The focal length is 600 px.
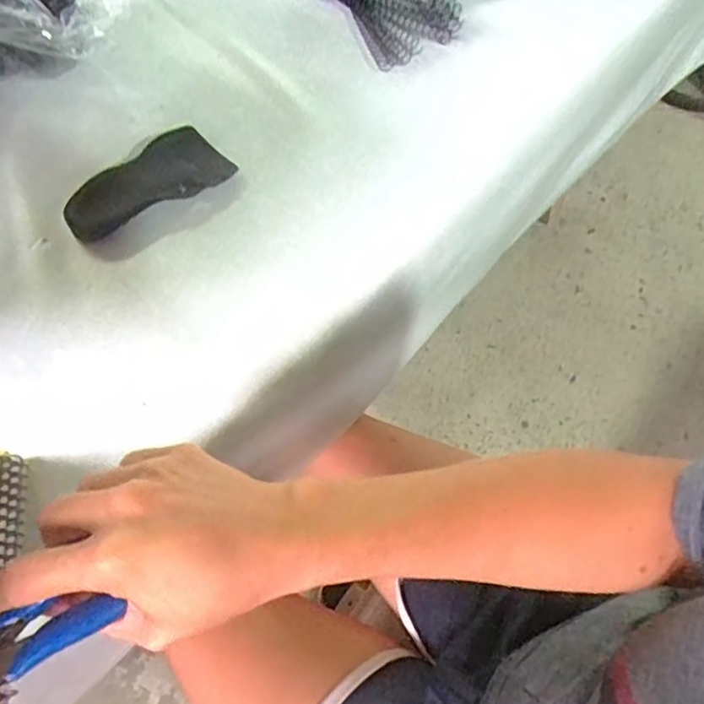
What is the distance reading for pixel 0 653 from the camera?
0.24 m

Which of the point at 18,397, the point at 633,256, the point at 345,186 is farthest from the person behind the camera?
the point at 633,256

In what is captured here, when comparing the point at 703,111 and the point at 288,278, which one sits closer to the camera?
the point at 288,278

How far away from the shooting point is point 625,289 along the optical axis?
1.40m

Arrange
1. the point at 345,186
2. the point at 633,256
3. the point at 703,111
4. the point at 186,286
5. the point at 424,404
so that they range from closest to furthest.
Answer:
the point at 186,286
the point at 345,186
the point at 424,404
the point at 633,256
the point at 703,111

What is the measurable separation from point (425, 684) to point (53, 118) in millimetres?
506

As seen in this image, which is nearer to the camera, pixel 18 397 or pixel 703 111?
pixel 18 397

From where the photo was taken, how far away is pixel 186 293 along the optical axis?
39.8 cm

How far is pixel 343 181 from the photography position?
451mm

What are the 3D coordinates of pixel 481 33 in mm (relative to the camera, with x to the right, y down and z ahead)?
(117, -287, 540)

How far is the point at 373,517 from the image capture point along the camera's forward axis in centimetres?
27.2

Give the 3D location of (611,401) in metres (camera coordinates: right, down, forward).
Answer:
(0.544, 0.103, 1.255)

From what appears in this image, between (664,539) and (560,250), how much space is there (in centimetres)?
123.9

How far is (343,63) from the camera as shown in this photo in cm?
50.4

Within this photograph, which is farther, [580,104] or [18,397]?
[580,104]

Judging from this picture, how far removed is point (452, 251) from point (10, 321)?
0.31 metres

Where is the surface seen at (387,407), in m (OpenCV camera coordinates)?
(0.071, 0.113, 1.221)

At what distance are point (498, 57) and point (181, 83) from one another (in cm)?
29.3

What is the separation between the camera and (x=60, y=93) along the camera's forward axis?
474mm

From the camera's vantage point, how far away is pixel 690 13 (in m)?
0.66

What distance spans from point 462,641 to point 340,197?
0.34 meters

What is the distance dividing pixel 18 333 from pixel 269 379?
164 mm

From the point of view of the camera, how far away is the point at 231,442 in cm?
35.9
